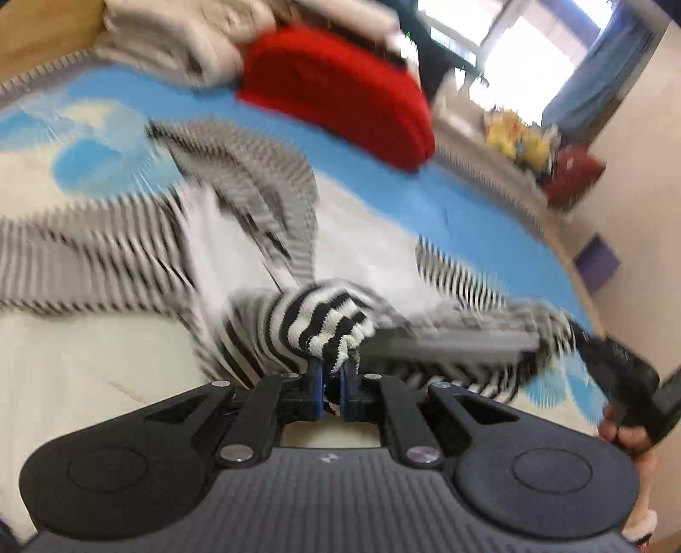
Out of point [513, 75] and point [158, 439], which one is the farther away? point [513, 75]
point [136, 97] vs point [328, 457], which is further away point [136, 97]
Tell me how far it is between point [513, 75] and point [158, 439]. 244.2 centimeters
